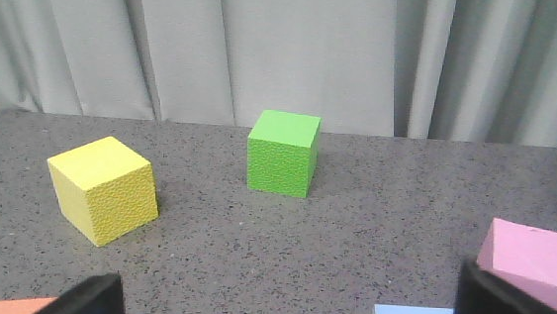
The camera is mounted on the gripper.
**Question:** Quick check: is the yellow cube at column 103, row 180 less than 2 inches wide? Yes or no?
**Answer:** no

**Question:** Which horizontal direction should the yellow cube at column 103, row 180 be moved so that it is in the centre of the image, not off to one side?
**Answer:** right

